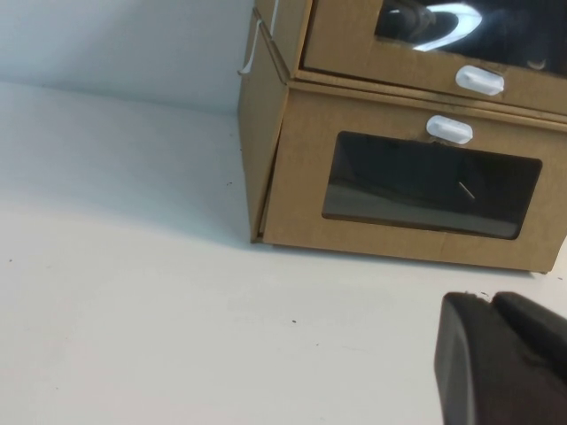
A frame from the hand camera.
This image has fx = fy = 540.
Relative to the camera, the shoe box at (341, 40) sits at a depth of 15in.
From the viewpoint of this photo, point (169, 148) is 23in away.
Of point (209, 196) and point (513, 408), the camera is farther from point (209, 196).
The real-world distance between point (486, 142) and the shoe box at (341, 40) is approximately 6in.
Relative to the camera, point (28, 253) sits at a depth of 15in.
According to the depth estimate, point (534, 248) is 19in from the camera.
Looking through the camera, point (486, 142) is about 17in away.
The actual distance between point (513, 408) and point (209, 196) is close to 18in.
